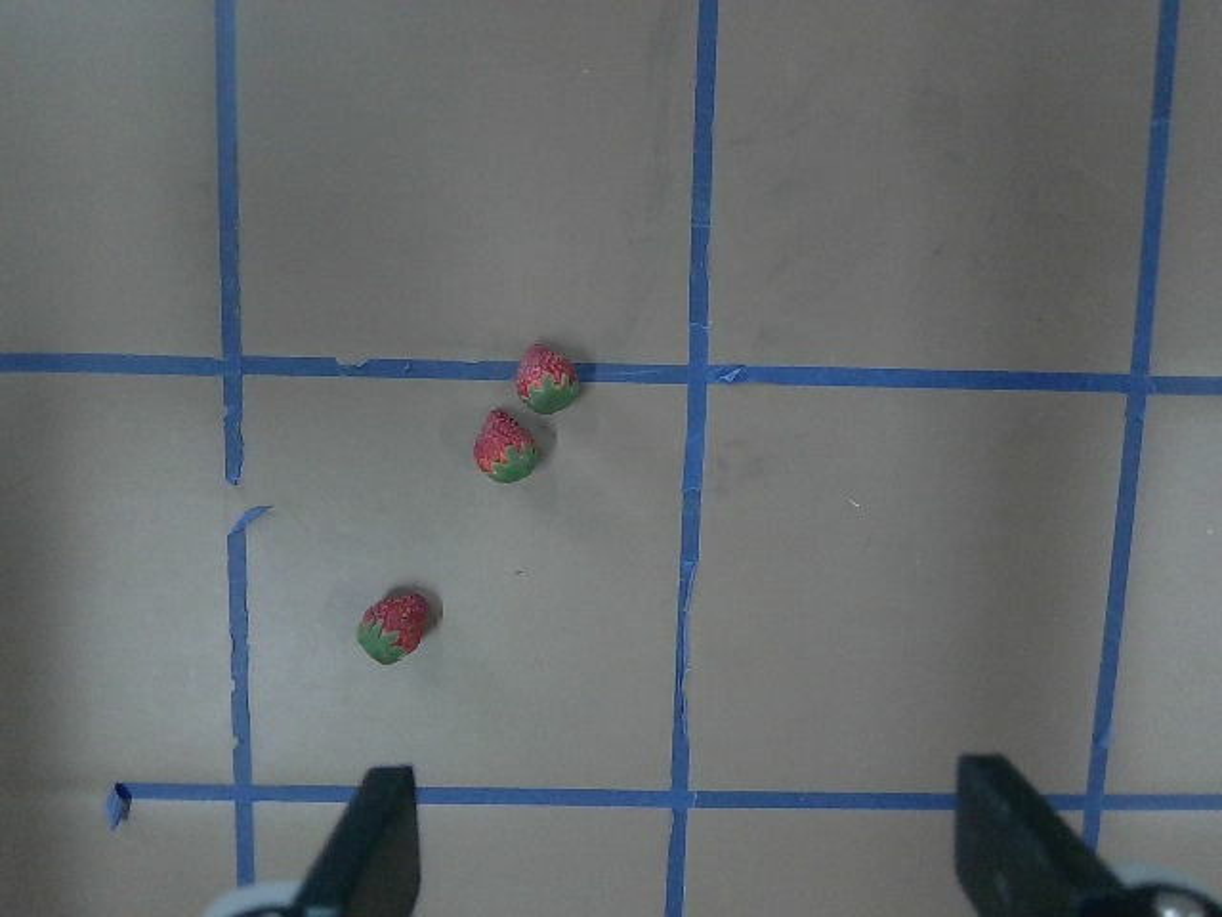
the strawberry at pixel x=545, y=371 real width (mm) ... 30
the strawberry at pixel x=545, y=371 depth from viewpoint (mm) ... 436
